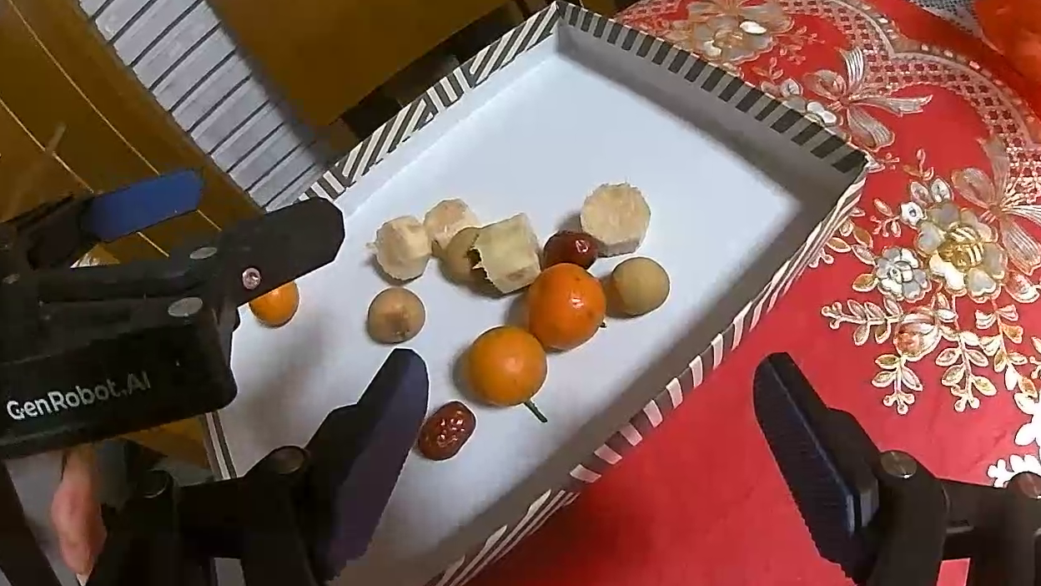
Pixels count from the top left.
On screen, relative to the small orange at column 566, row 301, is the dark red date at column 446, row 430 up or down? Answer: down
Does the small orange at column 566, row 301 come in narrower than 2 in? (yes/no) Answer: yes
